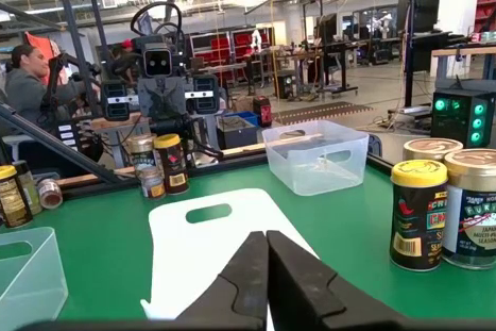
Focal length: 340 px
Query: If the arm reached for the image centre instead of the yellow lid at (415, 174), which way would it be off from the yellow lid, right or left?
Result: left
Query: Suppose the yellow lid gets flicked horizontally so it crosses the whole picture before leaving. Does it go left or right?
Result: left
